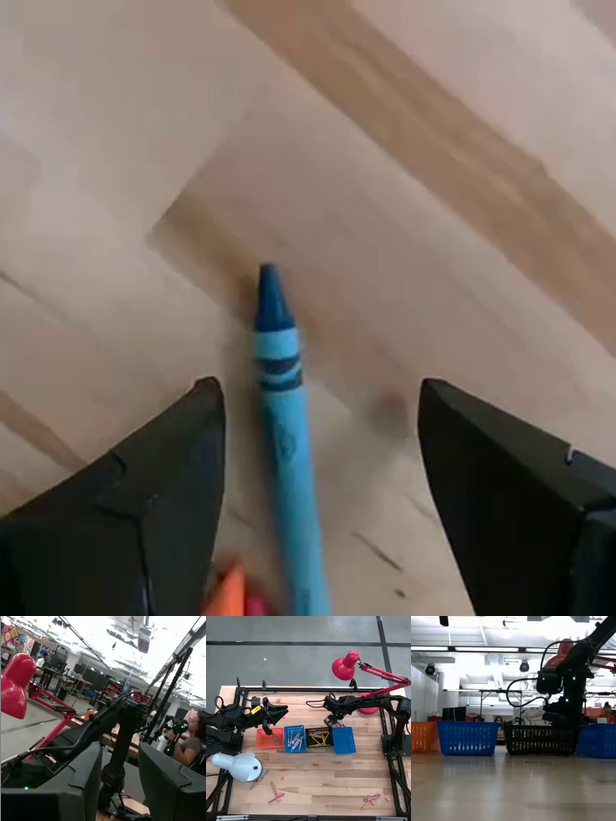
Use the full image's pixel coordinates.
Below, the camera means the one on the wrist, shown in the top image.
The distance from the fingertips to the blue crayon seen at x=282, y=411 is 1.0 centimeters.
